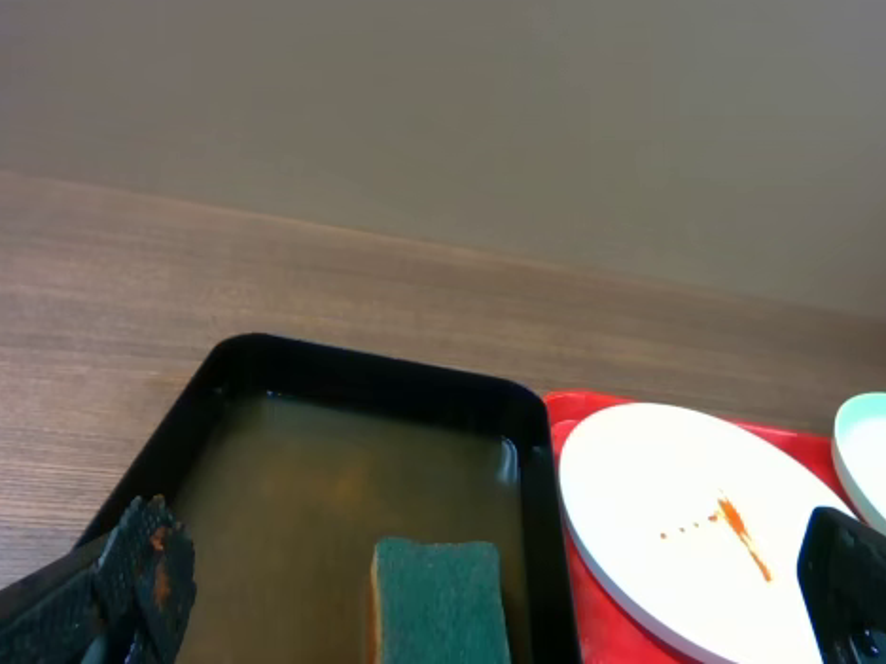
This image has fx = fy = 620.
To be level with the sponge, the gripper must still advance 9.9 centimetres.
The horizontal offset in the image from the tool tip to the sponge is 2.3 centimetres to the left.
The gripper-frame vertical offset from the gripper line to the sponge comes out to 13.1 centimetres down.
